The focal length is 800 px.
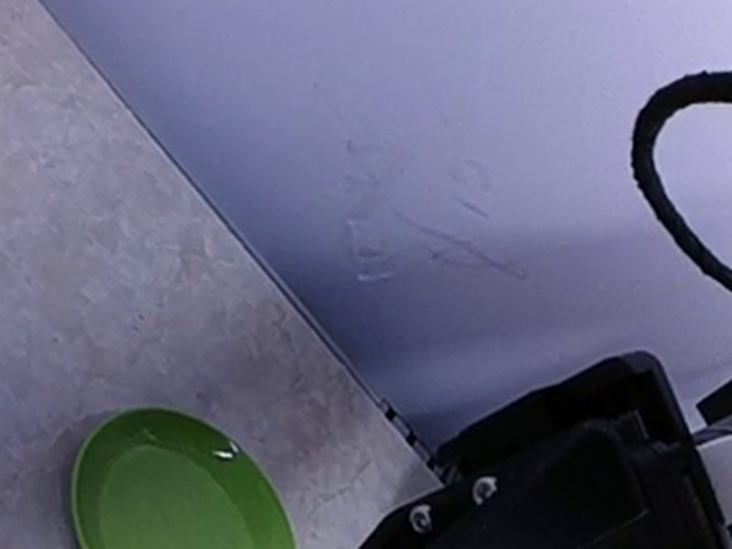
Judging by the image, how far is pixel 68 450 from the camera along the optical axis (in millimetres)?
407

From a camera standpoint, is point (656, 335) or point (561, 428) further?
point (656, 335)

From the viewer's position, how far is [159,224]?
1.972 feet

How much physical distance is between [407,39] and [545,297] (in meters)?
0.252

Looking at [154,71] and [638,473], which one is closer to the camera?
[638,473]

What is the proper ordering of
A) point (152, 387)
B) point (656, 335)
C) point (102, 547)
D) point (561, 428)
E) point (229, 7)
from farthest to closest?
1. point (229, 7)
2. point (656, 335)
3. point (152, 387)
4. point (102, 547)
5. point (561, 428)

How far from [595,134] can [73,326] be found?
432mm

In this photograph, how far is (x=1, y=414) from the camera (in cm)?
38.7

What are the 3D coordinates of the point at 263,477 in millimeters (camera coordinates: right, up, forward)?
(-63, -125, 479)

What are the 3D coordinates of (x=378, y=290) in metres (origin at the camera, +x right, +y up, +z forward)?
(0.011, -0.015, 0.738)

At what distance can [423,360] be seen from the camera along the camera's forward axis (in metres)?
0.743

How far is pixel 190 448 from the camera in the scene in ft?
1.505

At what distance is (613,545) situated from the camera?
13.4 centimetres

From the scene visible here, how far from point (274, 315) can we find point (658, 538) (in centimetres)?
52.3

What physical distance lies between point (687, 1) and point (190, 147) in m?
0.471

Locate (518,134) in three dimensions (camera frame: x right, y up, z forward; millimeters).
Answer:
(128, 119, 659)

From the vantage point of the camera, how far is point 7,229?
475mm

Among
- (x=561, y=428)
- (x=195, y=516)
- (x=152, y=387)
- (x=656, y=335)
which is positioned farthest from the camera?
(x=656, y=335)

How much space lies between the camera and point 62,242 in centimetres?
50.6

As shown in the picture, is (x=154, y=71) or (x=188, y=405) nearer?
(x=188, y=405)

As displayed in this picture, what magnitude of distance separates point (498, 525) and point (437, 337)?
1.995 ft

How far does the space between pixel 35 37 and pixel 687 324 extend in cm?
61.4

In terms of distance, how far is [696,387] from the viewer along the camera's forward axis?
662mm
